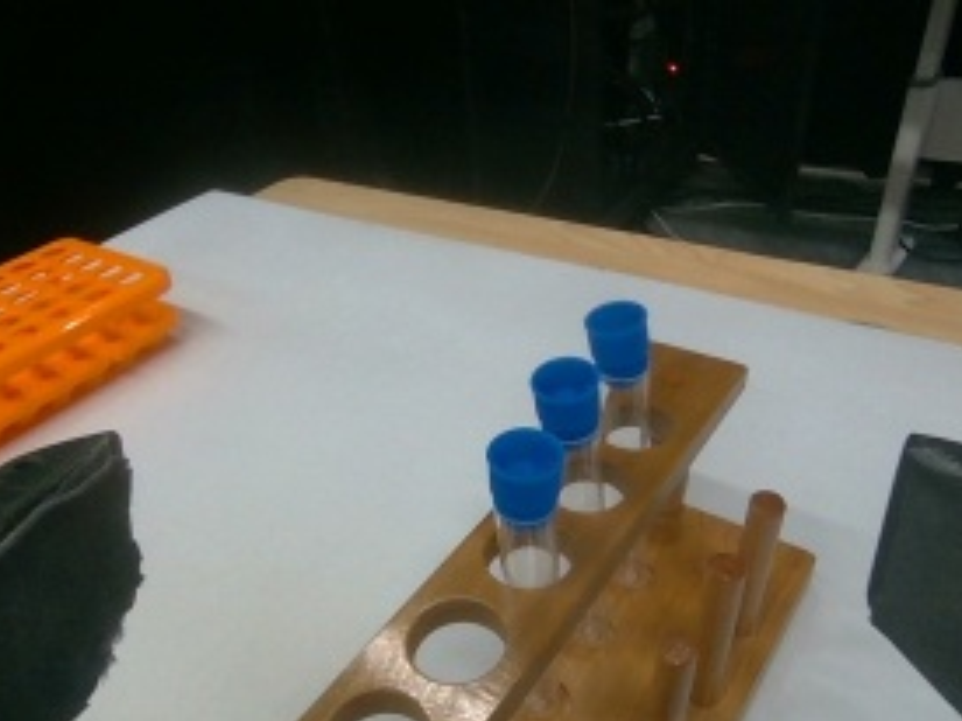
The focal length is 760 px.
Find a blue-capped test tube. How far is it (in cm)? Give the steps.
Position in the image: (522, 453)
Opposite edges: (494, 507), (554, 507)
Size in pixels = 554 - 494 = 60 px
Actual size ~ 1.3 cm
Depth = focal length * actual size / size in pixels = 760 * 1.3 / 60 = 16.5 cm
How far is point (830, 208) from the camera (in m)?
1.887
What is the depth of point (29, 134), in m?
1.067
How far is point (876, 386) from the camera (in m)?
0.358
